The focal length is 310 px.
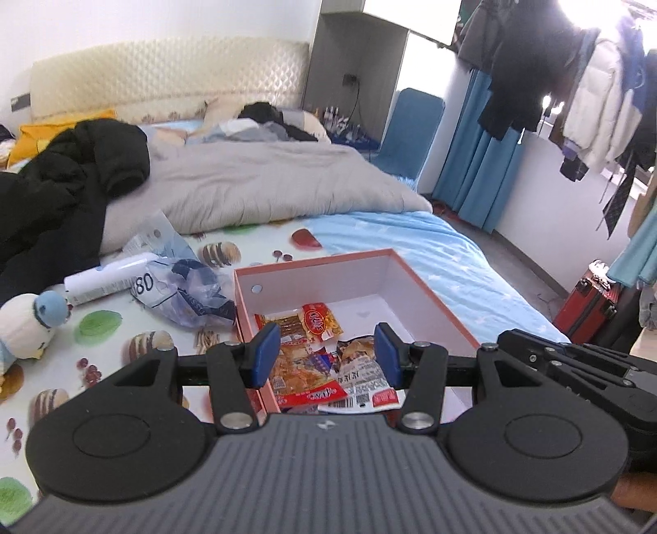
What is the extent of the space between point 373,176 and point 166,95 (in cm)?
130.9

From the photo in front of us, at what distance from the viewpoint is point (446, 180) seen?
229.8 centimetres

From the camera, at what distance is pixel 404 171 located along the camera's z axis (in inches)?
68.05

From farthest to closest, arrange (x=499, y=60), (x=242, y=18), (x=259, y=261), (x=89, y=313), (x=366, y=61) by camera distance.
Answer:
1. (x=366, y=61)
2. (x=242, y=18)
3. (x=499, y=60)
4. (x=259, y=261)
5. (x=89, y=313)

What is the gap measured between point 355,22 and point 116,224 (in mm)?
1830

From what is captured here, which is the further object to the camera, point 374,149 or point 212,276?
point 374,149

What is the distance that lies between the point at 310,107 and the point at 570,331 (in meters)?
2.098

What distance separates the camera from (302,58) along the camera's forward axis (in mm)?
1652

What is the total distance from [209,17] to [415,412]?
6.611ft

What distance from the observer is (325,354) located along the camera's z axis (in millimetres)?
469

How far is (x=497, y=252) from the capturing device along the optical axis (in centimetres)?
202.3

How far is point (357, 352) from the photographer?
1.422ft

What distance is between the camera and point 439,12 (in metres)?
1.337

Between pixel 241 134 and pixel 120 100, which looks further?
pixel 120 100

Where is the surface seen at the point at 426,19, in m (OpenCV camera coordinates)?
(0.586, -1.426, 1.350)

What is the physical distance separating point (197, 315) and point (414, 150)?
1557 millimetres

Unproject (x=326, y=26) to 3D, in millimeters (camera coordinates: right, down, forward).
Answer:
(-10, -1482, 1555)

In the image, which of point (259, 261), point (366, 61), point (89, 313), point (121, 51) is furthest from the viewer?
point (366, 61)

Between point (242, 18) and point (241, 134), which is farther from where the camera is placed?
point (242, 18)

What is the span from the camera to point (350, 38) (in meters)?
1.666

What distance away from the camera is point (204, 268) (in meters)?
0.481

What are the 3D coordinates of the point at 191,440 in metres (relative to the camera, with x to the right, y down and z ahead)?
(-0.028, 0.037, 0.049)

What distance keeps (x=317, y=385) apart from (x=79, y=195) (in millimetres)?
678
